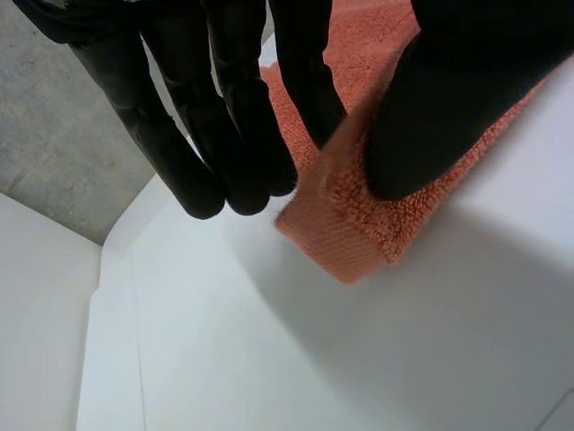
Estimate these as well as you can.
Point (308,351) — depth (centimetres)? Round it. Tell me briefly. Roughly 15 cm from the viewpoint.
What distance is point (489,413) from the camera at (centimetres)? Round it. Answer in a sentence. Point (489,413) sits about 9 cm away.
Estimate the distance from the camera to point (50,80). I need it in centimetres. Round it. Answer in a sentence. Point (50,80) sits about 46 cm away.
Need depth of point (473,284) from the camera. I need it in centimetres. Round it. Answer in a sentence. I'd say 12 cm.
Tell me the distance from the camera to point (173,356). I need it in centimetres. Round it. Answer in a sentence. That's 22 cm.
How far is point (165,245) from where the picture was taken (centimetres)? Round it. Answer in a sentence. The depth is 33 cm.
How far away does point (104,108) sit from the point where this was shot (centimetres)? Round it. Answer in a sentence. It's about 50 cm away.
